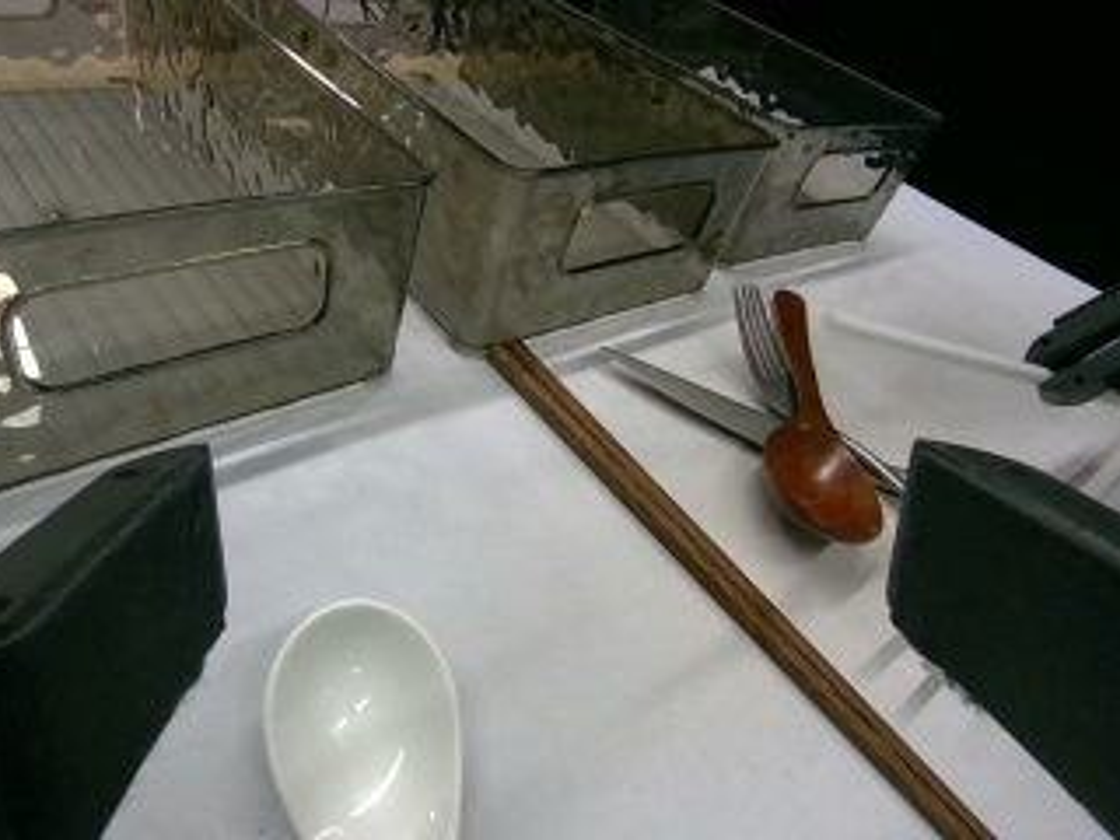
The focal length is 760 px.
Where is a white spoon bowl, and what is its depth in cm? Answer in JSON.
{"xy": [358, 691], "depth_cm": 17.3}
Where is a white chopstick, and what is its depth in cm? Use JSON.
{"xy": [1020, 376], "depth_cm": 27.2}
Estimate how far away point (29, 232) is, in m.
0.16
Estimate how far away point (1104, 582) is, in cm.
6.6
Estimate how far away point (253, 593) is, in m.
0.20
